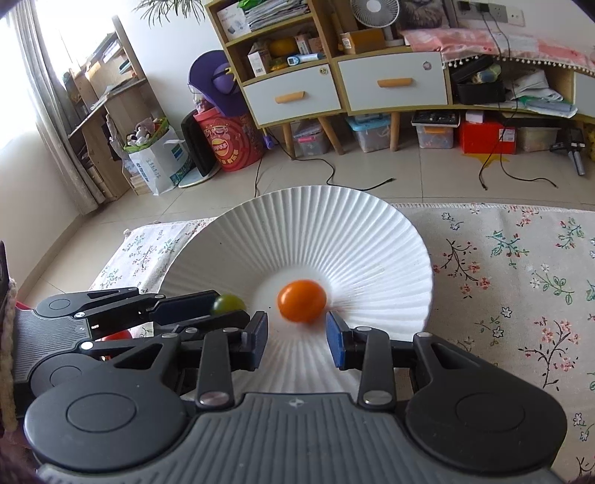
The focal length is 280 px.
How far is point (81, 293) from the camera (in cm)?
15.9
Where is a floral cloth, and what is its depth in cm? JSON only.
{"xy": [501, 268], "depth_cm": 17.5}
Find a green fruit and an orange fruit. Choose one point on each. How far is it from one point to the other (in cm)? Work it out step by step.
Green fruit: at (228, 303), depth ≈ 18.4 cm
Orange fruit: at (301, 301), depth ≈ 18.9 cm
Gap across the image ≈ 5.0 cm
Depth gap = 18.9 - 18.4 = 0.5 cm
Total distance = √(gap across the image² + depth gap²) = √(5.0² + 0.5²) = 5.0 cm
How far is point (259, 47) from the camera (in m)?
0.848
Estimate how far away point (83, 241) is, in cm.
156.0
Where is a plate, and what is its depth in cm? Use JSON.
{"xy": [334, 231], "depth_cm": 23.5}
